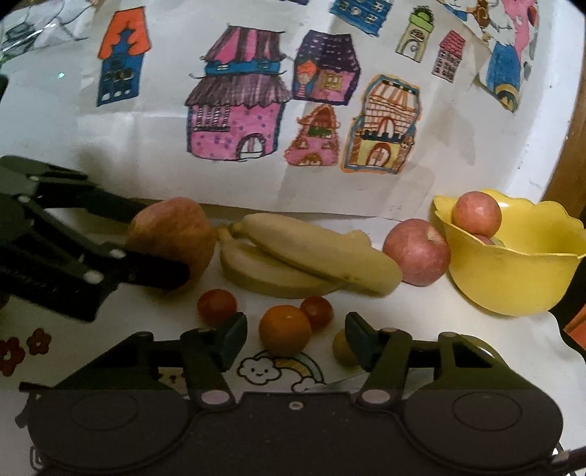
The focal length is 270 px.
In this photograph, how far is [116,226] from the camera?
0.211 m

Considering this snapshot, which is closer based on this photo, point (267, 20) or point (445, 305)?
point (267, 20)

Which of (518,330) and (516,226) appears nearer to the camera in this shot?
(518,330)

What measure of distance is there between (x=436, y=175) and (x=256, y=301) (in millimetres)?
261

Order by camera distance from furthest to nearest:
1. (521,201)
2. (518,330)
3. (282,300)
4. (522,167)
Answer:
(522,167), (521,201), (518,330), (282,300)

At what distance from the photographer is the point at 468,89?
23.2cm

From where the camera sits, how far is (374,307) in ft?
0.768

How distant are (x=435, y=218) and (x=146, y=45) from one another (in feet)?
1.150

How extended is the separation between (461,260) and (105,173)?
13.57 inches

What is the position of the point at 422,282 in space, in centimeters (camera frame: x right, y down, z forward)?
(12.9, 2.8, 25.7)

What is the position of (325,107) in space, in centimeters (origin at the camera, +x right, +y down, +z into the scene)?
(2.5, -12.3, 20.6)

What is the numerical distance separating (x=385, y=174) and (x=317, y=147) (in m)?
0.089

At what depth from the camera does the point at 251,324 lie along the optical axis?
186 mm

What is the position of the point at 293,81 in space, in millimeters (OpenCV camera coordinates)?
(-2, -137, 186)

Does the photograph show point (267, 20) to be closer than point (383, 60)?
Yes

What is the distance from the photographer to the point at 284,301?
21.0 centimetres

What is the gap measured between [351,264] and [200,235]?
99mm

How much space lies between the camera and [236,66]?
0.552 ft

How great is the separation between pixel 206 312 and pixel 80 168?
0.163m

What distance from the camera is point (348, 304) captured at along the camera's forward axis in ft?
0.749

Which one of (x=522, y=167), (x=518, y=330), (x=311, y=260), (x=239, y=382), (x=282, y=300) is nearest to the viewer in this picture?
(x=239, y=382)

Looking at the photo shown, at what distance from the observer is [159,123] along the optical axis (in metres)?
0.177

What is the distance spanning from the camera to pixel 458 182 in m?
0.319
